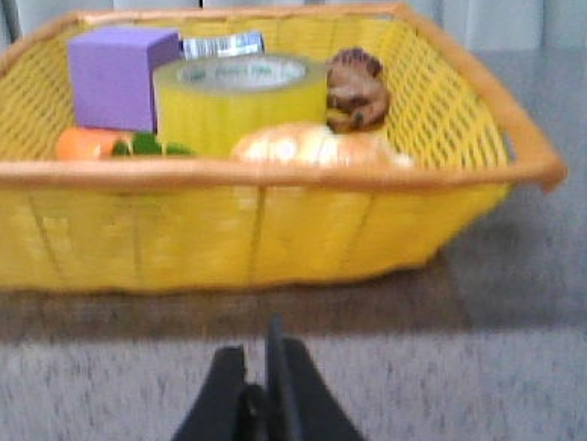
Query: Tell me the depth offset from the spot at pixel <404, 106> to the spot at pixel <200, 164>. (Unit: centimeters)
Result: approximately -23.1 cm
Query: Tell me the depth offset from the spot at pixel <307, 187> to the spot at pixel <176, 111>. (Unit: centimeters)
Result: approximately 17.5 cm
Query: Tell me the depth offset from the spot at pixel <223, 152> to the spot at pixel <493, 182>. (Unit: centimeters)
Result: approximately -16.6 cm
